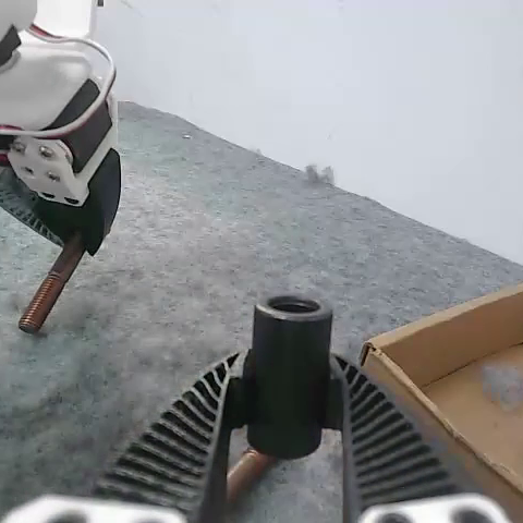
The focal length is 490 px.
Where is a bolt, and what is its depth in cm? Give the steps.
Pixel: (43, 302)
Edges: (25, 331), (81, 238)
Size in pixels = √((81 - 25)² + (331 - 238)²) = 109 px
Actual size ≈ 4.8 cm
Depth = focal length · actual size / size in pixels = 490 · 4.8 / 109 = 21.6 cm
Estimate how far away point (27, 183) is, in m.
0.20
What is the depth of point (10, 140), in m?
0.18
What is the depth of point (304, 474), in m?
0.19
